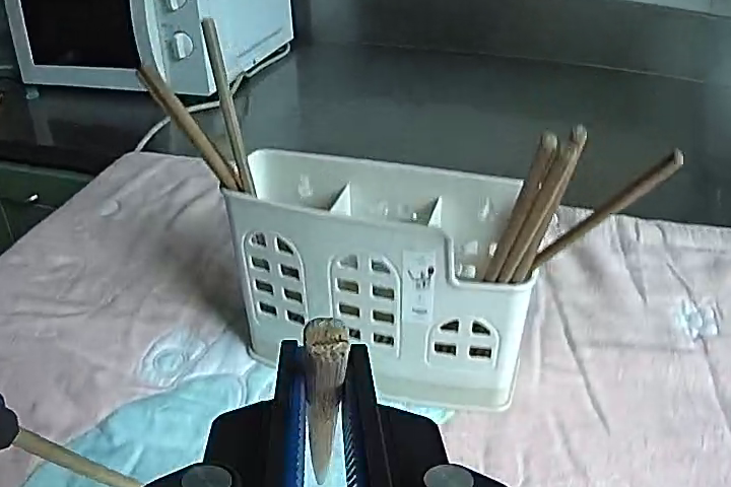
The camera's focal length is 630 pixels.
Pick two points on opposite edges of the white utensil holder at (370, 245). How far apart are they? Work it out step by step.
Actual size ≈ 18.7 cm
Edge pixels: (237, 262), (530, 299)
Size in the image = √((530 − 237)² + (299 − 262)²) = 295 px
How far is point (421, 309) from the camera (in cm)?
36.5
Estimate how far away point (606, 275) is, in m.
0.499
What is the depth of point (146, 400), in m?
0.419
